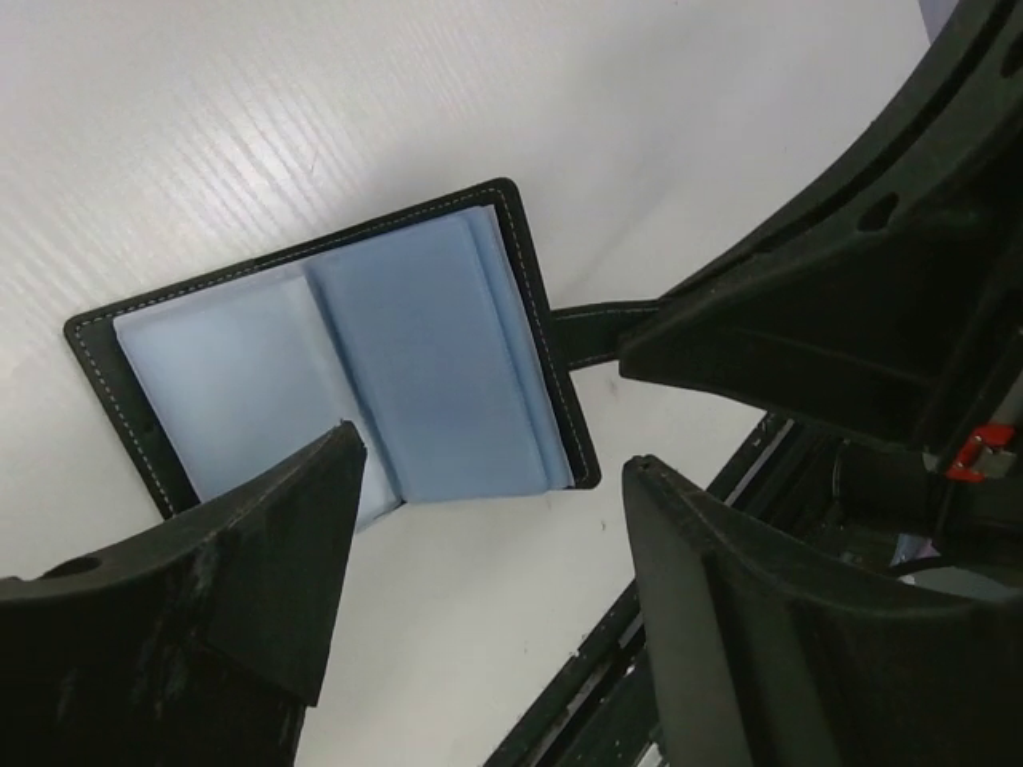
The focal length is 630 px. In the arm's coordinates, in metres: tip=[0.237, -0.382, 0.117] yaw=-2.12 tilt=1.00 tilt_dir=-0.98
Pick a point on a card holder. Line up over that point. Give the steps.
Card holder: at (400, 326)
Where the gripper would land: (366, 444)
Gap right in the picture ≈ 0.002 m
Gap up in the picture ≈ 0.040 m
Picture right, in the arm's axes = (cos(yaw), sin(yaw)) = (cos(-2.12), sin(-2.12)) = (-0.522, -0.853)
Picture up, in the arm's axes = (-sin(yaw), cos(yaw)) = (0.853, -0.522)
Move = gap right × picture right + gap up × picture up = 0.002 × (-0.522, -0.853) + 0.040 × (0.853, -0.522) = (0.033, -0.023) m
New position = tip + move = (0.237, -0.382) + (0.033, -0.023) = (0.270, -0.405) m
Distance to move = √(0.033² + (-0.023)²) = 0.040 m
Lined up to begin with (within 0.02 m)? 0.040 ≥ 0.02, so no
